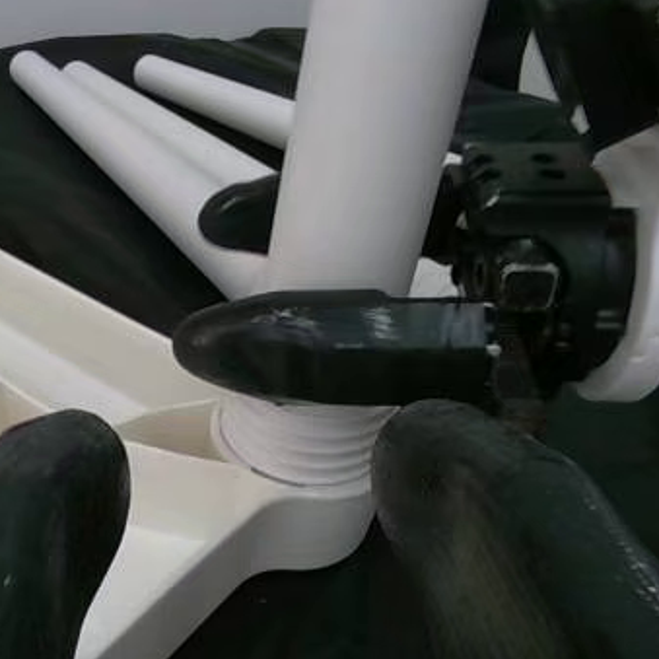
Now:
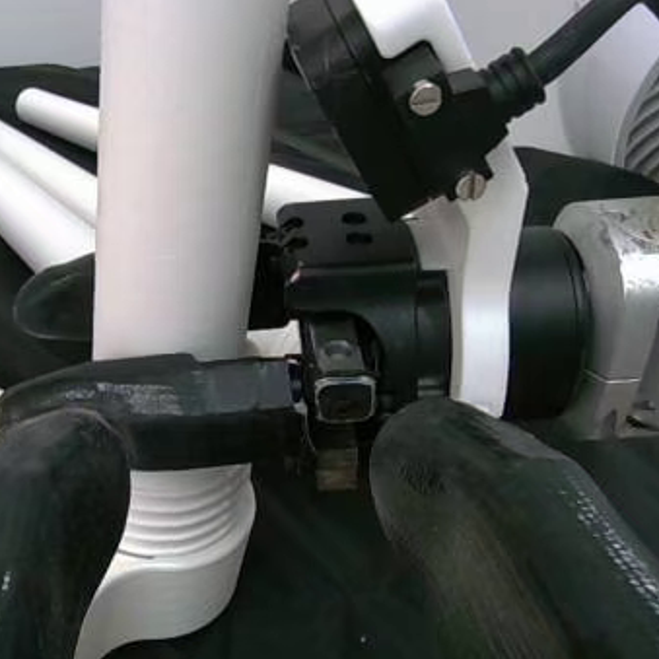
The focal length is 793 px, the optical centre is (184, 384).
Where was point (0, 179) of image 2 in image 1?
[128, 140]
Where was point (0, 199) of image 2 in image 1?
[129, 158]
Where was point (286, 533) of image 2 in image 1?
hidden
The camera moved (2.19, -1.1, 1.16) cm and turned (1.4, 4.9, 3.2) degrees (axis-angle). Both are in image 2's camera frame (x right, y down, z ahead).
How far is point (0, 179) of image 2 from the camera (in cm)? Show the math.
Same point in image 1: (128, 140)
Lens distortion: small
Corrected for the turn = (128, 140) rotated by (-1.4, -4.9, -3.2) degrees = (47, 164)
Shift in x = 47 - 0 = 47 px
Pixels from centre = 47 - 184 = -137 px
Depth = (focal length * move right - pixels from centre * move ahead) / shift = (793 * 2.19 - (-137) * 1.16) / 47 = (1736.67 - (-158.92)) / 47 = 1895.59 / 47 = 40.3 cm
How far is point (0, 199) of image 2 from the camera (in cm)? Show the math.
Same point in image 1: (129, 158)
Lens distortion: small
Corrected for the turn = (129, 158) rotated by (-1.4, -4.9, -3.2) degrees = (49, 182)
Shift in x = 49 - 0 = 49 px
Pixels from centre = 49 - 184 = -135 px
Depth = (focal length * move right - pixels from centre * move ahead) / shift = (793 * 2.19 - (-135) * 1.16) / 49 = (1736.67 - (-156.6)) / 49 = 1893.27 / 49 = 38.6 cm
